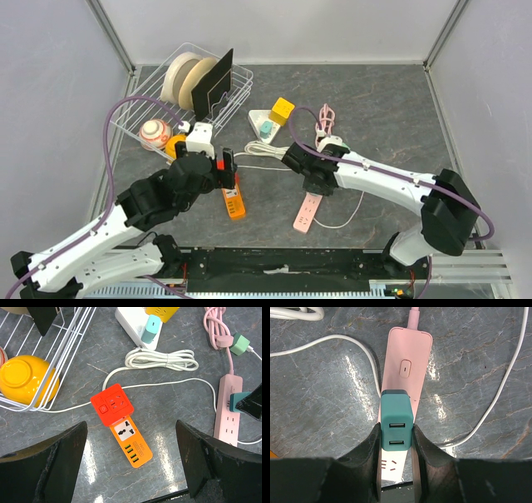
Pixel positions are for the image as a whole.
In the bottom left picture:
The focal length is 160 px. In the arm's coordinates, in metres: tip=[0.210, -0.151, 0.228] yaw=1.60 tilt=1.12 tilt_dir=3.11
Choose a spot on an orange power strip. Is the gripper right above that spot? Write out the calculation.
Orange power strip: pixel (133, 443)
Where the gripper would land: (122, 435)
Error right in the image ≈ 0.024 m
Error up in the image ≈ -0.016 m
Image right, in the arm's axes = (cos(yaw), sin(yaw)) = (cos(1.60), sin(1.60)) = (-0.029, 1.000)
Image up, in the arm's axes = (-sin(yaw), cos(yaw)) = (-1.000, -0.029)
Move = error right × image right + error up × image up = 0.024 × (-0.029, 1.000) + (-0.016) × (-1.000, -0.029) = (0.015, 0.024) m
Goal = tip + move = (0.210, -0.151) + (0.015, 0.024) = (0.225, -0.127) m
Distance to move = √(0.015² + 0.024²) = 0.028 m
Lined up (within 0.02 m)? 0.028 ≥ 0.02, so no
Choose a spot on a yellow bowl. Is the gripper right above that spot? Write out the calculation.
Yellow bowl: pixel (27, 378)
Where the gripper would land: (122, 435)
Error right in the image ≈ -0.173 m
Error up in the image ≈ 0.097 m
Image right, in the arm's axes = (cos(yaw), sin(yaw)) = (cos(1.60), sin(1.60)) = (-0.029, 1.000)
Image up, in the arm's axes = (-sin(yaw), cos(yaw)) = (-1.000, -0.029)
Move = error right × image right + error up × image up = -0.173 × (-0.029, 1.000) + 0.097 × (-1.000, -0.029) = (-0.092, -0.176) m
Goal = tip + move = (0.210, -0.151) + (-0.092, -0.176) = (0.118, -0.327) m
Distance to move = √((-0.092)² + (-0.176)²) = 0.199 m
Lined up (within 0.02 m)? 0.199 ≥ 0.02, so no
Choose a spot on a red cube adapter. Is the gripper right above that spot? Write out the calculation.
Red cube adapter: pixel (112, 404)
Where the gripper would land: (122, 435)
Error right in the image ≈ -0.020 m
Error up in the image ≈ 0.050 m
Image right, in the arm's axes = (cos(yaw), sin(yaw)) = (cos(1.60), sin(1.60)) = (-0.029, 1.000)
Image up, in the arm's axes = (-sin(yaw), cos(yaw)) = (-1.000, -0.029)
Move = error right × image right + error up × image up = -0.020 × (-0.029, 1.000) + 0.050 × (-1.000, -0.029) = (-0.049, -0.021) m
Goal = tip + move = (0.210, -0.151) + (-0.049, -0.021) = (0.161, -0.172) m
Distance to move = √((-0.049)² + (-0.021)²) = 0.053 m
Lined up (within 0.02 m)? 0.053 ≥ 0.02, so no
